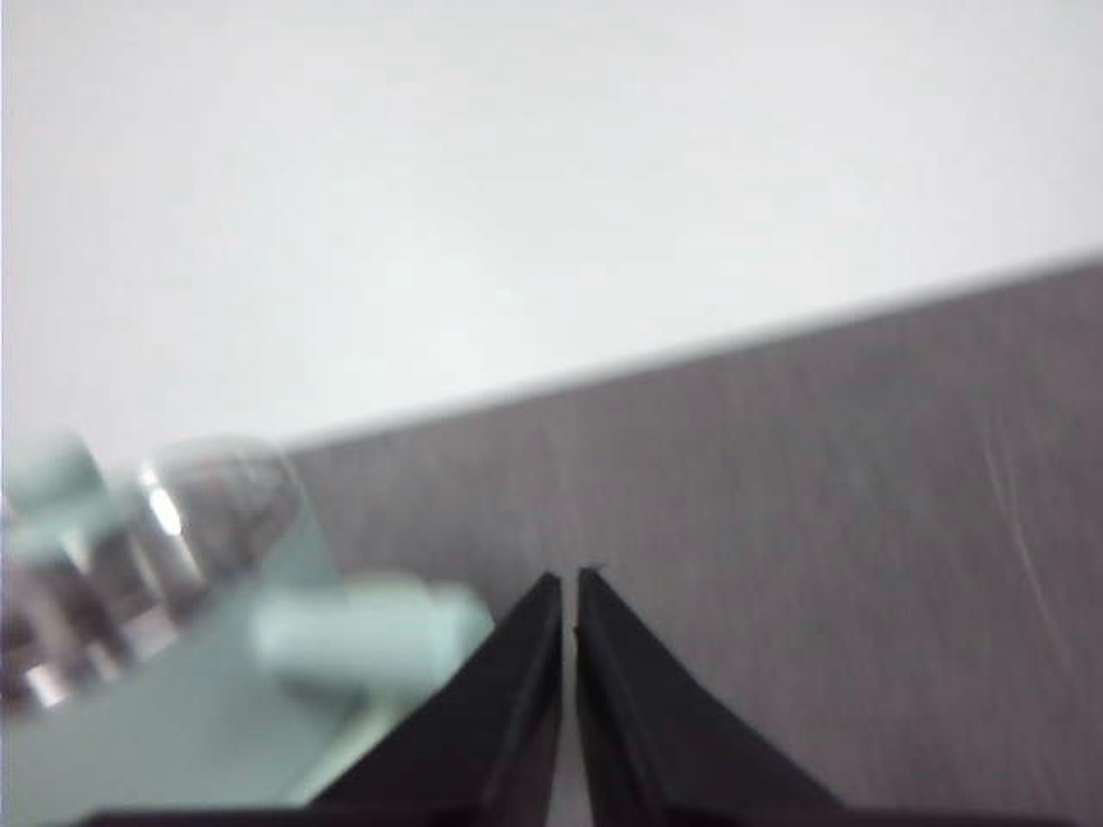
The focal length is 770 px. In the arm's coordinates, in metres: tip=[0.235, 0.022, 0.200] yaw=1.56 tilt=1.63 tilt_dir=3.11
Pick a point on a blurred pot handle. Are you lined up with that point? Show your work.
Blurred pot handle: at (364, 629)
Where the gripper would land if lowered straight down: below the image
Error right in the image: about -0.088 m
Error up in the image: about 0.113 m
Image right, in the arm's axes = (cos(yaw), sin(yaw)) = (cos(1.56), sin(1.56)) = (0.011, 1.000)
Image up, in the arm's axes = (-sin(yaw), cos(yaw)) = (-1.000, 0.011)
Move = error right * image right + error up * image up = -0.088 * (0.011, 1.000) + 0.113 * (-1.000, 0.011) = (-0.114, -0.087) m
Goal = tip + move = (0.235, 0.022) + (-0.114, -0.087) = (0.121, -0.065) m
Length of the move = sqrt((-0.114)^2 + (-0.087)^2) = 0.143 m
Lined up (within 0.02 m)? 0.143 >= 0.02, so no
